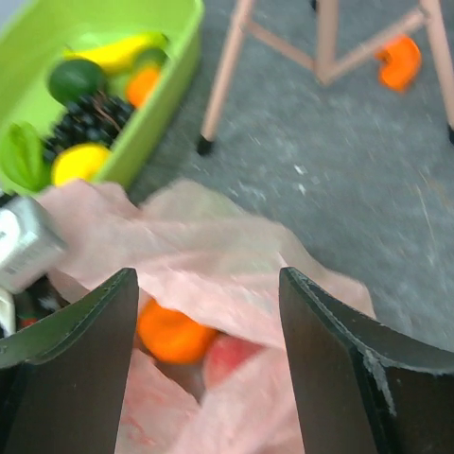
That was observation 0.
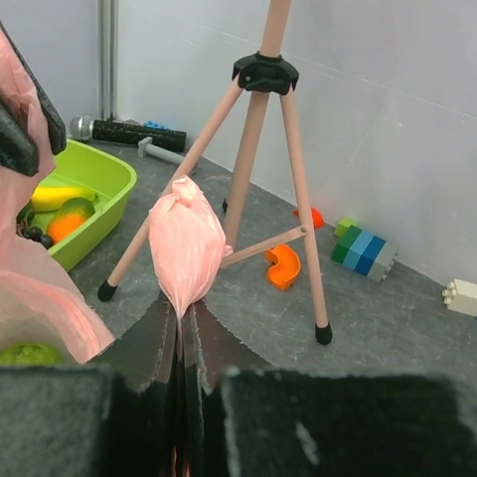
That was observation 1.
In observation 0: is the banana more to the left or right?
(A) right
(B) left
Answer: (B) left
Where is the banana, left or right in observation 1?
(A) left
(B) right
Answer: (A) left
